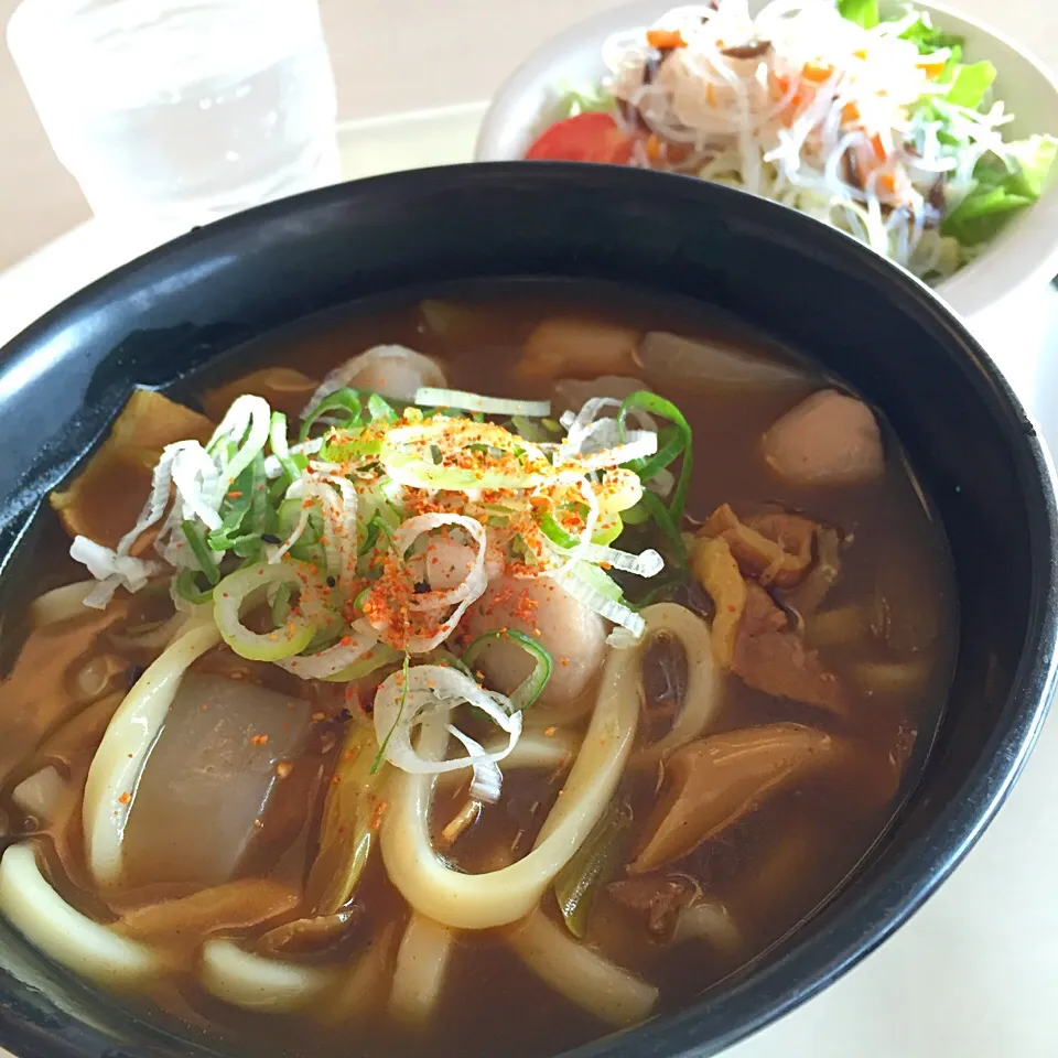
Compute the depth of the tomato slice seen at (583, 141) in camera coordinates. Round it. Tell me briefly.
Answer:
Close to 48 centimeters.
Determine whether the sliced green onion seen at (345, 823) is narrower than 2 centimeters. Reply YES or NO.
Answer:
YES
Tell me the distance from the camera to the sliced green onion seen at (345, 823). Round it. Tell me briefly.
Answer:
Around 31 centimeters.
